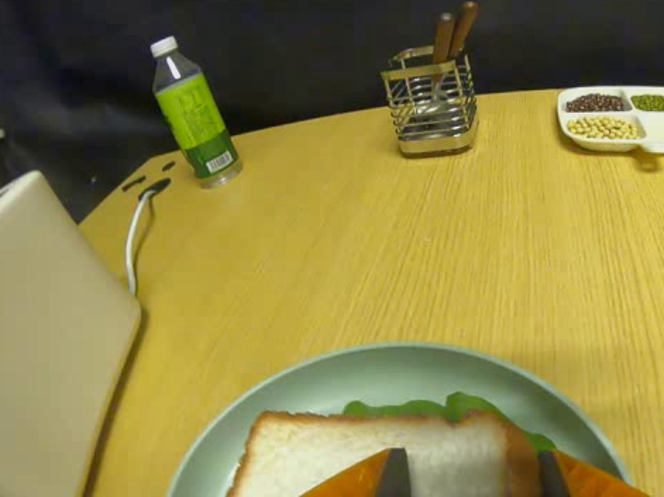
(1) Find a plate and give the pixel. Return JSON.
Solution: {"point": [206, 479]}
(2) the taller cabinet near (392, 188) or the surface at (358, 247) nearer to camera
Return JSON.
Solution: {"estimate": null}
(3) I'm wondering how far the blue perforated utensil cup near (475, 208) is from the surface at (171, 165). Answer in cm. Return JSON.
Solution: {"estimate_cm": null}
